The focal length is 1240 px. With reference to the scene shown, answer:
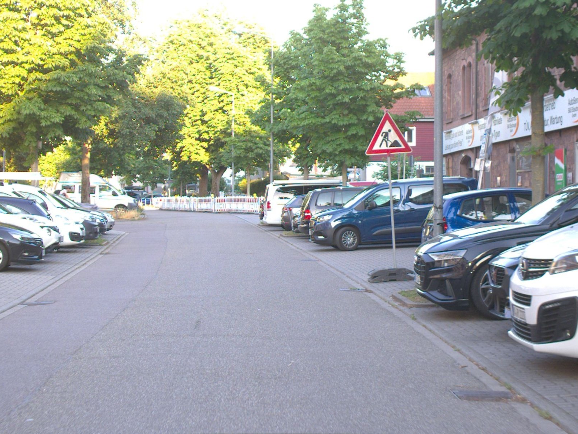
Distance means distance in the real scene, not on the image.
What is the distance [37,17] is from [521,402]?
102 feet

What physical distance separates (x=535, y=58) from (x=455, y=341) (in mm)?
6075

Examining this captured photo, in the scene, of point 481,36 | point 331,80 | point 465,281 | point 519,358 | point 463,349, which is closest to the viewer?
point 519,358

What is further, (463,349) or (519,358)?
(463,349)

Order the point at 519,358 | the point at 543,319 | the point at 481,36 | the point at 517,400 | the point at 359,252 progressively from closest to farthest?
the point at 517,400 → the point at 543,319 → the point at 519,358 → the point at 481,36 → the point at 359,252

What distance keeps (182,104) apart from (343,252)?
3629cm

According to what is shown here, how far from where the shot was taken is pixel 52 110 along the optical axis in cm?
3534

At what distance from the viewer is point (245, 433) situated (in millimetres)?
7932

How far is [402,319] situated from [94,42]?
23.5 meters

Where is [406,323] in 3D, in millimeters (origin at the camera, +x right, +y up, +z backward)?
(1430, -1285, -15026)

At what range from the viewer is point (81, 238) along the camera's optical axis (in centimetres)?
3207

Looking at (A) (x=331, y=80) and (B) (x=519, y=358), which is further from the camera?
(A) (x=331, y=80)

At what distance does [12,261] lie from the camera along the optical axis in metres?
24.5

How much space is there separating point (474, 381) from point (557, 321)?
2.89 ft

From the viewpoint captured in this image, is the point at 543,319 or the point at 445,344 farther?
the point at 445,344

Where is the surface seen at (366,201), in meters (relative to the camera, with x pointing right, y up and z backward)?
(2.03, 0.40, -32.50)

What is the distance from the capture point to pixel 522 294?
1128 cm

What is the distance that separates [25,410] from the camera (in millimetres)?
8864

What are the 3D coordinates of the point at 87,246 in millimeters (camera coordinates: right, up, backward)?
(-5519, -796, -33775)

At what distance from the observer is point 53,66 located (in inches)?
1510

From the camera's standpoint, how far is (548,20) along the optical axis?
16.0 metres

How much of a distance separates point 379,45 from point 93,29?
1025 centimetres

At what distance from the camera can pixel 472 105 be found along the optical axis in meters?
52.3
